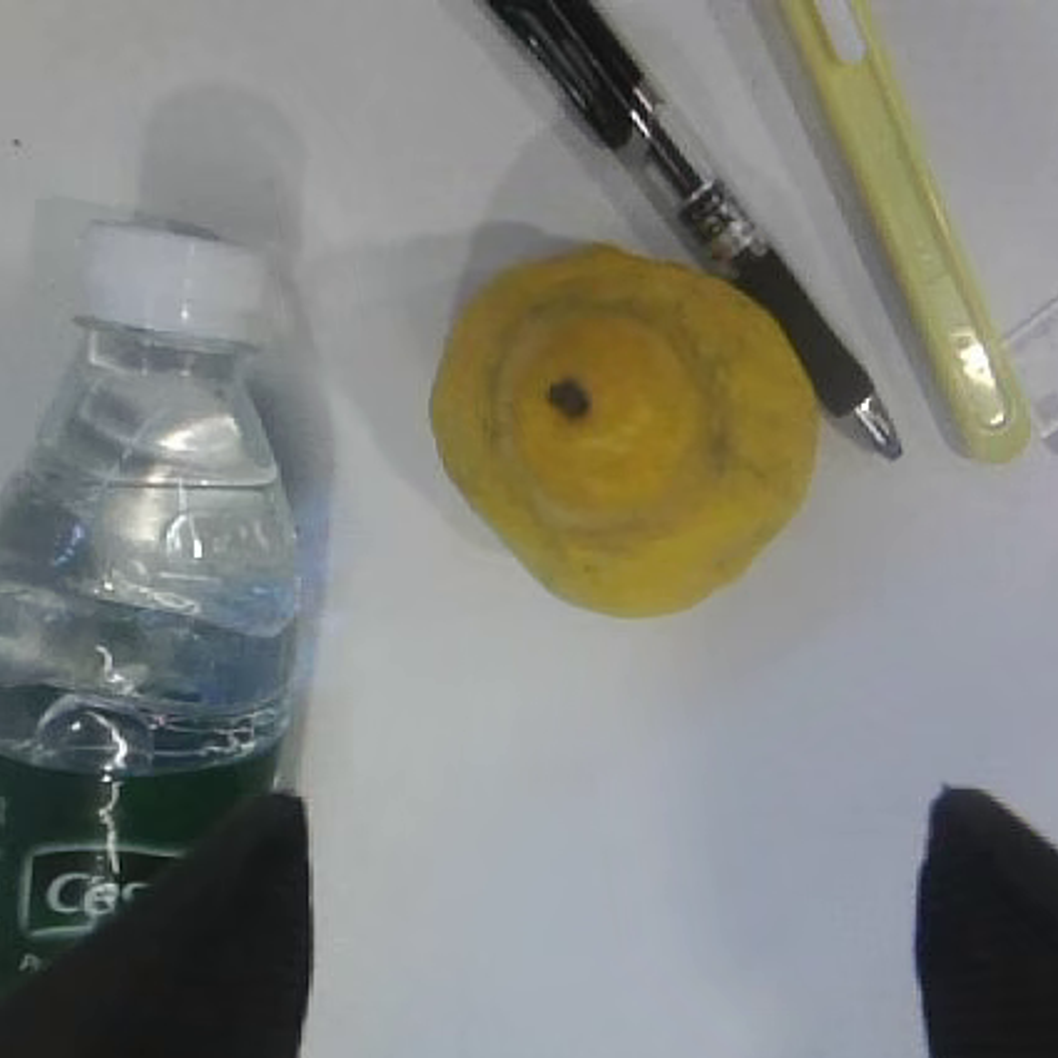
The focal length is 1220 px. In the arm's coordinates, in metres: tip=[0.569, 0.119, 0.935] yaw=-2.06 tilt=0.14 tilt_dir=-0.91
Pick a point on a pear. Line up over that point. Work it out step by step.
Pear: at (623, 424)
Going straight down, the gripper lands at: (576, 591)
Gap right in the picture ≈ 0.005 m
Gap up in the picture ≈ 0.035 m
Picture right, in the arm's axes = (cos(yaw), sin(yaw)) = (cos(-2.06), sin(-2.06)) = (-0.470, -0.883)
Picture up, in the arm's axes = (-sin(yaw), cos(yaw)) = (0.883, -0.470)
Move = gap right × picture right + gap up × picture up = 0.005 × (-0.470, -0.883) + 0.035 × (0.883, -0.470) = (0.029, -0.021) m
Target = tip + move = (0.569, 0.119) + (0.029, -0.021) = (0.598, 0.098) m
Distance to move = √(0.029² + (-0.021)²) = 0.036 m
Lined up already (within 0.02 m)? 0.036 ≥ 0.02, so no
